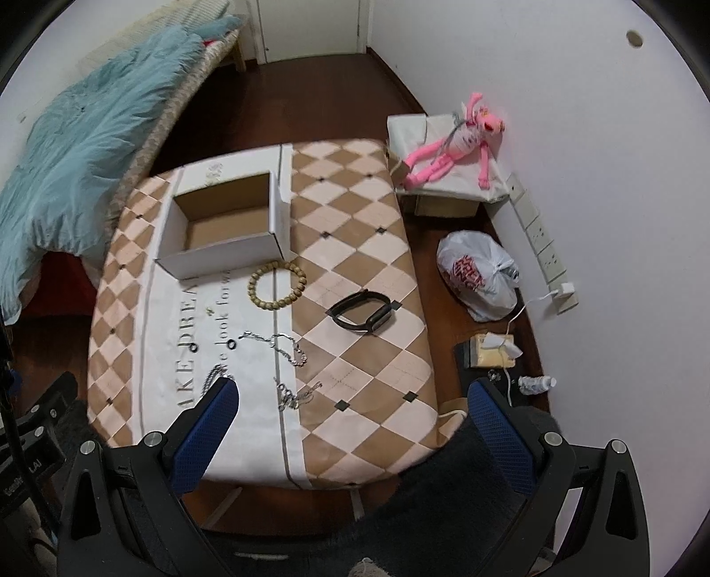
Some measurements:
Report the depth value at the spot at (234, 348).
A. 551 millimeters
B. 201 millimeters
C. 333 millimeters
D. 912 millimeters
C
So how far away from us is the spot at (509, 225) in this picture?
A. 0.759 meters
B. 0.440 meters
A
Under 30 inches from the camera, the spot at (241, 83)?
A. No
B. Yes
A
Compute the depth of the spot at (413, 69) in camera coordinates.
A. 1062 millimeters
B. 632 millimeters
A
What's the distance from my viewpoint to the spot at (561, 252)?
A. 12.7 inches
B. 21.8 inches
B
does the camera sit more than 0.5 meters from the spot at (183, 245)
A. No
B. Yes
A
